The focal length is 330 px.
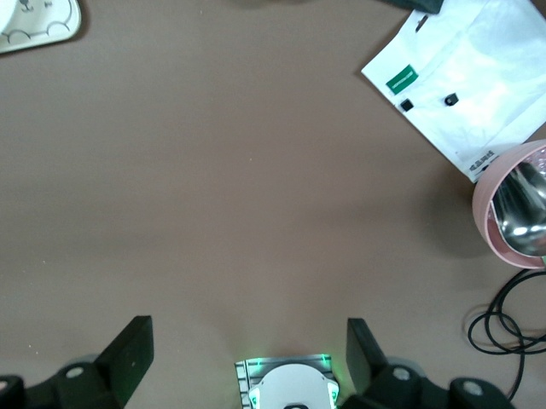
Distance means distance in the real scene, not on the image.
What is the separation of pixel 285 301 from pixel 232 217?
0.192m

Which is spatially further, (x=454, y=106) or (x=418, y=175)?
(x=418, y=175)

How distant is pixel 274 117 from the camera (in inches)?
19.46

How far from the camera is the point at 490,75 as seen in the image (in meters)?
0.471

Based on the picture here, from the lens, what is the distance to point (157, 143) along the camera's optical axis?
1.658ft

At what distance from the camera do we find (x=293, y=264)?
0.586 meters

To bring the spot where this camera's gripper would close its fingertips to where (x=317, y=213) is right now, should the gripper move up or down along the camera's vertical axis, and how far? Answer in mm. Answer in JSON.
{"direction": "up", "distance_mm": 47}

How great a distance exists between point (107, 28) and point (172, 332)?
0.524 metres

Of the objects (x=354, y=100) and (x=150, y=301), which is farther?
(x=150, y=301)

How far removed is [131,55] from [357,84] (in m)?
0.325

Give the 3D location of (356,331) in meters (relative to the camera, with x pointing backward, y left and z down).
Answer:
(-0.134, -0.033, 0.051)

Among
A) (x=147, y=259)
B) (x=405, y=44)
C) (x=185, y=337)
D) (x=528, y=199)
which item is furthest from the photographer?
(x=185, y=337)

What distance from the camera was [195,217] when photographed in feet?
1.805

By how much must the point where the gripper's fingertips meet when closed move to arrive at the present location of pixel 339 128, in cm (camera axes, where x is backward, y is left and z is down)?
(-33.8, -10.8, -17.8)

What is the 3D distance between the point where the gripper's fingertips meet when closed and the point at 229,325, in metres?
0.502

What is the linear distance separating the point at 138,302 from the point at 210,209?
23.5cm

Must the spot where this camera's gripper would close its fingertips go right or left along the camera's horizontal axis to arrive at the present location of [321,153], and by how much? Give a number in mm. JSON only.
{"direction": "right", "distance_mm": 83}

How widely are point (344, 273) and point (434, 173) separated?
0.229m

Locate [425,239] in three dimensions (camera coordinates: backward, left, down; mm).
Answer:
(-572, -261, 59)

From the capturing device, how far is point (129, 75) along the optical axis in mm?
470

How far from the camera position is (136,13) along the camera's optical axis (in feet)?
1.452

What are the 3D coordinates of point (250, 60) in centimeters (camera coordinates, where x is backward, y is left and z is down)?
(-46.6, 3.5, -20.6)

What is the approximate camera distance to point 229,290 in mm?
603

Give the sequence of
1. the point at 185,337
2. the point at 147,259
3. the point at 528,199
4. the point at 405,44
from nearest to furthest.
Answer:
the point at 405,44 → the point at 528,199 → the point at 147,259 → the point at 185,337

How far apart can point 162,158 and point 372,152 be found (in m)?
0.328

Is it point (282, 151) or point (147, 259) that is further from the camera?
point (147, 259)

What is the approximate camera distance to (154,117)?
49.1cm
